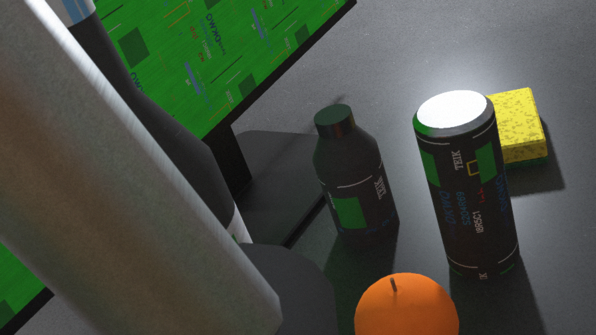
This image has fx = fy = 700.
| the bottle at pixel (x=353, y=179) depth | 537 mm |
| closer one (the surface at (x=130, y=69), the surface at (x=299, y=259)) | the surface at (x=299, y=259) |
| depth to the can at pixel (x=467, y=183) | 455 mm |
| the surface at (x=436, y=305) observed depth | 430 mm |
| nearer item, the surface at (x=408, y=274) vs the surface at (x=225, y=159) | the surface at (x=408, y=274) |
| the surface at (x=73, y=300) distance from viewpoint | 225 mm |
